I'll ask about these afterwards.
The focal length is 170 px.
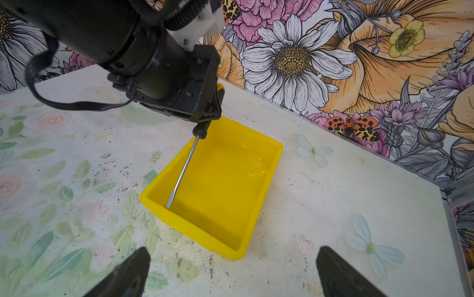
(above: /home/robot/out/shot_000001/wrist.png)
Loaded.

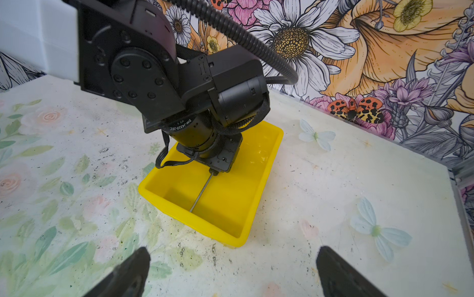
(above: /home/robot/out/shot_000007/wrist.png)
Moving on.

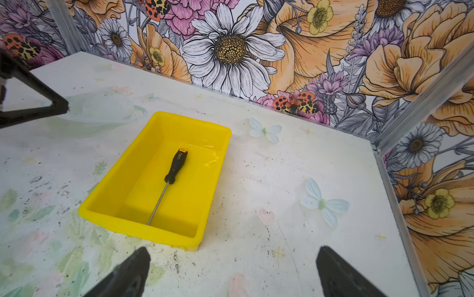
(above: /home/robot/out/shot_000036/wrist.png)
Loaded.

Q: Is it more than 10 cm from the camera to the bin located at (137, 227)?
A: Yes.
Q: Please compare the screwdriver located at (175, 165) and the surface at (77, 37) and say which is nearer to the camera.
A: Going with the screwdriver located at (175, 165).
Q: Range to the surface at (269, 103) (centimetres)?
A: 63.4 cm, roughly.
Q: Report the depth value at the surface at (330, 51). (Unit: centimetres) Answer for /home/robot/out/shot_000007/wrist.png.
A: I'd say 48.4 cm.
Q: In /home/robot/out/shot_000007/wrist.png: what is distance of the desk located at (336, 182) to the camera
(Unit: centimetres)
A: About 39.4 cm from the camera.
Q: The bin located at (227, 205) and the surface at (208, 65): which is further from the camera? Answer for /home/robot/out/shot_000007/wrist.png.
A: The farther one is the bin located at (227, 205).
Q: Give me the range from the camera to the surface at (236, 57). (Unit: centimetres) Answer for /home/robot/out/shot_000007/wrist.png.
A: 16.4 cm from the camera.
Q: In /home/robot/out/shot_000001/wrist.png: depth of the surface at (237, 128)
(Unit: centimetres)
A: Close to 39.2 cm.
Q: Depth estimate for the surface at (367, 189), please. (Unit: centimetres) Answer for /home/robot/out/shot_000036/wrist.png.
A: Approximately 43.1 cm.
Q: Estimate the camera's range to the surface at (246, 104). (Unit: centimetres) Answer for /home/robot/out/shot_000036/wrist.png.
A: 60.0 cm.
